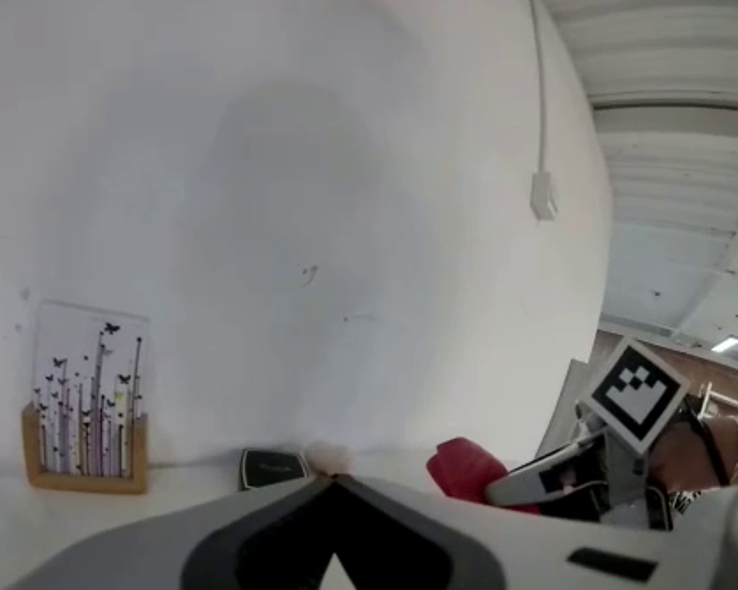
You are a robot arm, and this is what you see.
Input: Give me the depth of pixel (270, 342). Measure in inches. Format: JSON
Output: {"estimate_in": 9.2}
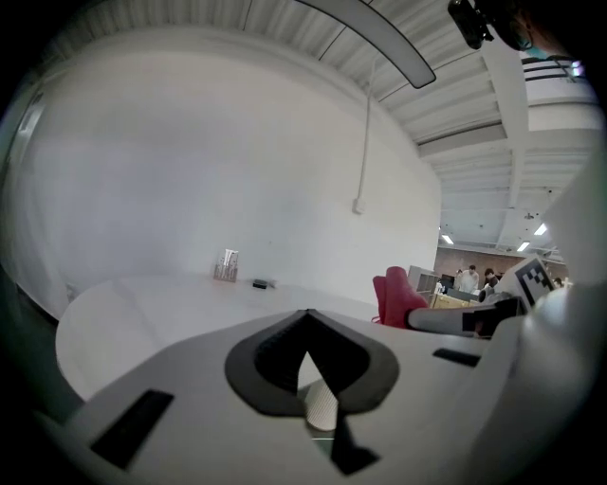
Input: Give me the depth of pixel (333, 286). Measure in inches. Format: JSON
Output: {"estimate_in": 33.7}
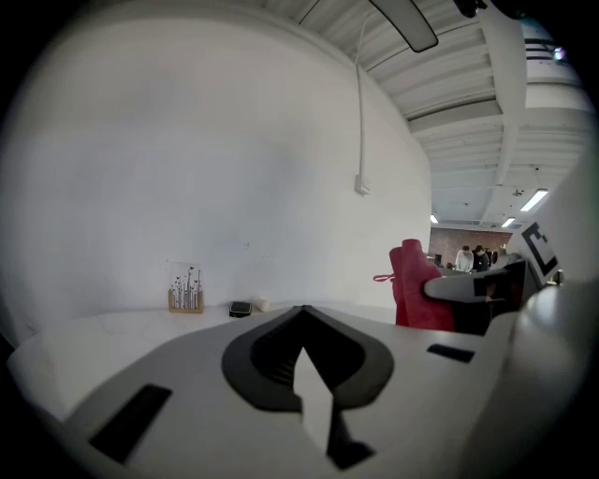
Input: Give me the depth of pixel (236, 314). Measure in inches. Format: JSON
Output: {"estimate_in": 14.3}
